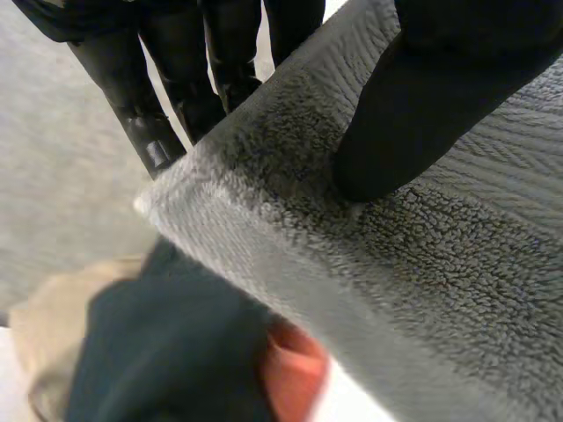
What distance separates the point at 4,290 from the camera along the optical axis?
0.565 meters

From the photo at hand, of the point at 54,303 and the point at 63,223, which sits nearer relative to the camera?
the point at 54,303

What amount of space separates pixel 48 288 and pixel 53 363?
9.5 centimetres

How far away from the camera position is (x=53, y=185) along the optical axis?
0.563m

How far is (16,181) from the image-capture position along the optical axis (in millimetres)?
541

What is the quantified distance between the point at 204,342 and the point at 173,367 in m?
0.020

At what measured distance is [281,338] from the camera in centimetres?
24.7

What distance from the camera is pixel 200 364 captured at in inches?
7.36

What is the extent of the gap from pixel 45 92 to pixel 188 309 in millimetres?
518

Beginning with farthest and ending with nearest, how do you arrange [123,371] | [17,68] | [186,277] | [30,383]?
[17,68] > [30,383] > [186,277] > [123,371]

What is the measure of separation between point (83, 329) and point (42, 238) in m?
0.302

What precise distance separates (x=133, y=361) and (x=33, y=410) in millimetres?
241

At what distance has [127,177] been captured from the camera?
60.7cm

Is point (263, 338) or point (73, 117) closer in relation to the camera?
point (263, 338)

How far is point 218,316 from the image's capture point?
7.97 inches

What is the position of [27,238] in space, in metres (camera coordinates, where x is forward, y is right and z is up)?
(0.564, -0.420, -0.041)

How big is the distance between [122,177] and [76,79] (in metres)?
0.168

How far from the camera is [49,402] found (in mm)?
341

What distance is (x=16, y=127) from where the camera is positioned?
528mm

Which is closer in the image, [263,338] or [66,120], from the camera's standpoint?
[263,338]

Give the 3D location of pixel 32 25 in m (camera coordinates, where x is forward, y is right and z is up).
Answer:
(0.514, -0.375, 0.282)

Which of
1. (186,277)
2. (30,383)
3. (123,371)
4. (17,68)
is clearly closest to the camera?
(123,371)

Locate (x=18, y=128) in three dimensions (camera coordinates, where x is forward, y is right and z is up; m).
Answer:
(0.530, -0.408, 0.132)
